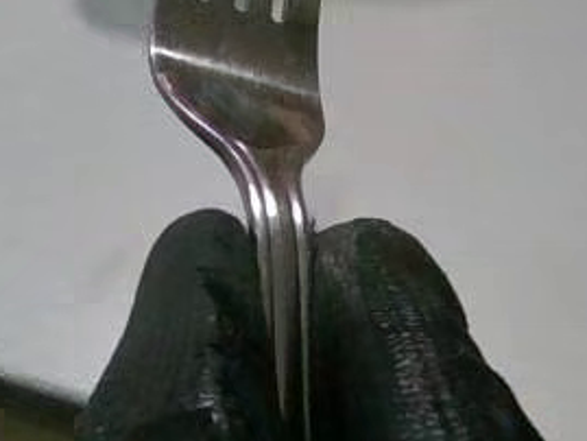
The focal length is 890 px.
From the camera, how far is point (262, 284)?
95mm

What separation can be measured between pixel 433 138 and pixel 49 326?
14.4cm

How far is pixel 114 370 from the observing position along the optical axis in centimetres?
7.1

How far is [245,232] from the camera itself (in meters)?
0.094

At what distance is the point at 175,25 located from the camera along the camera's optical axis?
119 millimetres

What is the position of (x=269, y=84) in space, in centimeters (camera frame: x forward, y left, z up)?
(12.1, 0.3, 1.9)

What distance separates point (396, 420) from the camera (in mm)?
67

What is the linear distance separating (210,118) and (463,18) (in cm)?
28.1

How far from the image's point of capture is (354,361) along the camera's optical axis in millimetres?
74

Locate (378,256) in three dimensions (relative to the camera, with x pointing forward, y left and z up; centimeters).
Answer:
(8.6, -0.8, -0.3)

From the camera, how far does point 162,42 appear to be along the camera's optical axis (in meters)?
0.117

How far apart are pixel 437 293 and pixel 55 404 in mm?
156

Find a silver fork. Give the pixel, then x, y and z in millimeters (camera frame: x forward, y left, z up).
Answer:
(254,1), at (125, 6, 31)

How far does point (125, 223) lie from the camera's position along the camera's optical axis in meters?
0.259
